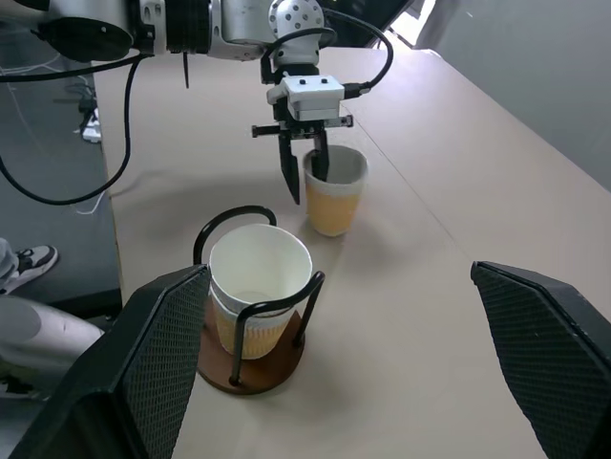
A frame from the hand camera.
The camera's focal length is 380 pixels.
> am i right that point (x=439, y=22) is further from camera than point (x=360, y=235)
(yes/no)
Yes
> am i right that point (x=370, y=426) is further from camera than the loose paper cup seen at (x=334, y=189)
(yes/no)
No
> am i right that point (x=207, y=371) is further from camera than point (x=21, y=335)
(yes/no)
No
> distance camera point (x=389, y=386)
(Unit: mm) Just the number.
340
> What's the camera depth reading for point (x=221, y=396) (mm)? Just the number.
308
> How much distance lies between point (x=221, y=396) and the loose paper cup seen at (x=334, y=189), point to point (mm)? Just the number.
220
